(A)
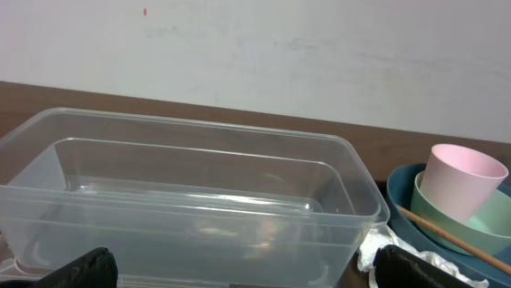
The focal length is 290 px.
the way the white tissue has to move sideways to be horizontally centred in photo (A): left.
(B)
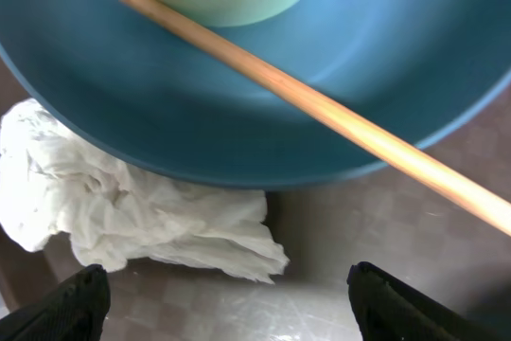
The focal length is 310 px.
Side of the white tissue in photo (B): left.
